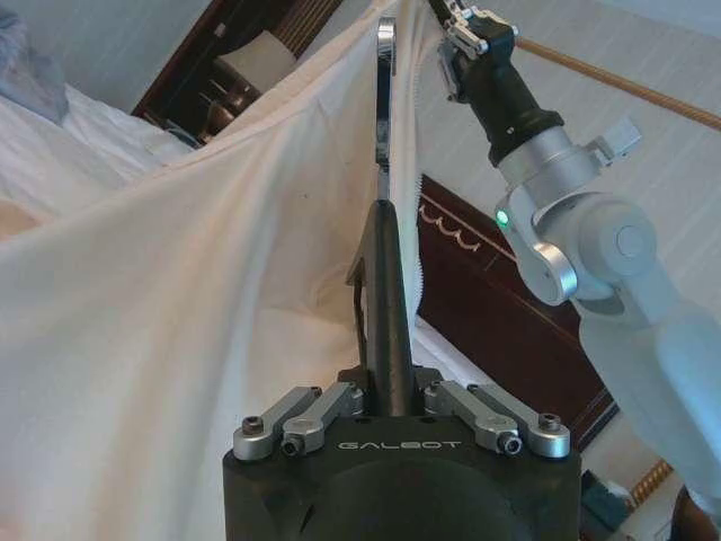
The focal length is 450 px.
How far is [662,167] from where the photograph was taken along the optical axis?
171.7cm

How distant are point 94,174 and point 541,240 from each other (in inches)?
29.45

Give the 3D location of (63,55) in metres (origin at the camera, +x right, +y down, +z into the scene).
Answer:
(-1.975, -1.461, 2.903)

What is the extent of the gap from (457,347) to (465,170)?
82.3 centimetres

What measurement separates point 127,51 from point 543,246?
12.205ft

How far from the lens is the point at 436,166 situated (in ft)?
7.02

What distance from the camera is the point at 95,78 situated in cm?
313.3

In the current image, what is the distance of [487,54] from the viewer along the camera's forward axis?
36.6 cm

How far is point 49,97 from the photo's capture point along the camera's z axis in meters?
0.92

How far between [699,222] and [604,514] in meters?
1.09

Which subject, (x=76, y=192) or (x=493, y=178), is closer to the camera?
(x=76, y=192)

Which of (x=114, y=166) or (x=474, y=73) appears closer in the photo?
(x=474, y=73)

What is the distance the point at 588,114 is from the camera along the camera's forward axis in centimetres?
189.0

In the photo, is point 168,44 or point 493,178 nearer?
point 493,178

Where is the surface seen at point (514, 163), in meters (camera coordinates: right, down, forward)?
(0.130, -0.097, 0.380)

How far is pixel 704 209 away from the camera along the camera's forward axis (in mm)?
1623

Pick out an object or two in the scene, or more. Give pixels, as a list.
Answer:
- clothes hanger [384,107]

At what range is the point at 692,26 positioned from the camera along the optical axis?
5.895ft
